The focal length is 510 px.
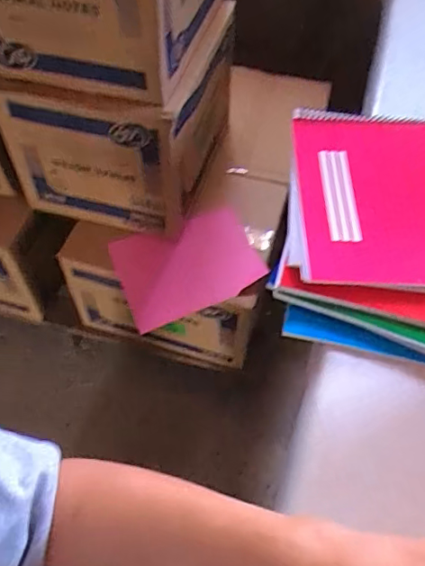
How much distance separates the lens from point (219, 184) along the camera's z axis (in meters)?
1.103

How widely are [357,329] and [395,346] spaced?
1.37 inches

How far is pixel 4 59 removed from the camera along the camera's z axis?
81.9 centimetres

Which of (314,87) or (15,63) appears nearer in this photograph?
(15,63)

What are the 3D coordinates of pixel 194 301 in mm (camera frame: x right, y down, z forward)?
(-39, 41, 1123)

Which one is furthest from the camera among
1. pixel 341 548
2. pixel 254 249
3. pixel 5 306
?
pixel 5 306

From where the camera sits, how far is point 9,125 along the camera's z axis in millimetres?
892

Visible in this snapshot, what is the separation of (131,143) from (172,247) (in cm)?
25.7

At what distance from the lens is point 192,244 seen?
103.3 centimetres

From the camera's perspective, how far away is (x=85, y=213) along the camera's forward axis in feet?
3.361

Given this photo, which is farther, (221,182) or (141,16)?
(221,182)

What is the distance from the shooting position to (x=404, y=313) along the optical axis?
17.79 inches

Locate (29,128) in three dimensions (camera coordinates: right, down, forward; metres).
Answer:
(-0.319, -0.270, 0.883)

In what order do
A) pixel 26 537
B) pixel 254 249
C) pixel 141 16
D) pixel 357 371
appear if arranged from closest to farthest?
pixel 26 537 < pixel 357 371 < pixel 141 16 < pixel 254 249

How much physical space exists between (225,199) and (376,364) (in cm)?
72.4

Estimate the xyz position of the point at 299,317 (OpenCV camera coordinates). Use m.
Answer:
(0.078, 0.031, 0.462)

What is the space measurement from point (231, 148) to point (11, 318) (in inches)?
27.64

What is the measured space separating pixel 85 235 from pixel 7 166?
0.648 ft

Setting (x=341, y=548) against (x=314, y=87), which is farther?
(x=314, y=87)

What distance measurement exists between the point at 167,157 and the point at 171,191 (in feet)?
0.270

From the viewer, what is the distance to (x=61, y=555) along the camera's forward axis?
291 millimetres

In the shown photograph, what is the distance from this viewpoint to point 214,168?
109.4cm

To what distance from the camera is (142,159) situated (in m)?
0.880
